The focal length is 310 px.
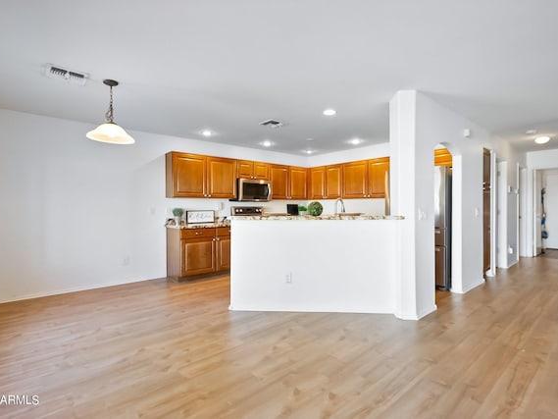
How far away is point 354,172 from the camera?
6178 mm

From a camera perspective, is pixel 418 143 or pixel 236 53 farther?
pixel 418 143

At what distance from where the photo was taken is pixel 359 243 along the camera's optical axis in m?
3.38

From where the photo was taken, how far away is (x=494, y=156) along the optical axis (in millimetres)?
5028

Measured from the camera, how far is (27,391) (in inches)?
77.8

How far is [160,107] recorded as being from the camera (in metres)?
3.72

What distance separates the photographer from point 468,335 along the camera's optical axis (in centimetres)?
273

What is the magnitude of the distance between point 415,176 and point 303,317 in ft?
6.20

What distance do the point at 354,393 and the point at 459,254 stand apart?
2.97 meters

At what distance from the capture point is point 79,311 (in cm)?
351

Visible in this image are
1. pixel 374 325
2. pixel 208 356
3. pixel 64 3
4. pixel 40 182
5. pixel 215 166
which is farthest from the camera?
pixel 215 166

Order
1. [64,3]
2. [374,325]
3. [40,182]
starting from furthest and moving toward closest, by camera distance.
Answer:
[40,182] → [374,325] → [64,3]

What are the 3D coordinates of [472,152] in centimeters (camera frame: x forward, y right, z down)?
(431, 273, -80)

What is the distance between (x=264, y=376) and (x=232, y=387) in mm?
229

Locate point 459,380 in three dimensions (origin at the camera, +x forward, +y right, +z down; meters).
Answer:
(2.02, 1.19, 1.13)

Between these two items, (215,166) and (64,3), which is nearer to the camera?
(64,3)

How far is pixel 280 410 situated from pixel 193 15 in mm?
2438

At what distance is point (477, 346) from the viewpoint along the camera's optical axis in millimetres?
2499

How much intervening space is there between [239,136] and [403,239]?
3270mm

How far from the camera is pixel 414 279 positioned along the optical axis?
3169 mm

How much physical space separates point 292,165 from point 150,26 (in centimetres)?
515

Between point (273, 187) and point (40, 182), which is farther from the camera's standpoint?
point (273, 187)

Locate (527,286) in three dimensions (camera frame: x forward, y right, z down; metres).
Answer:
(4.36, 3.56, 1.10)
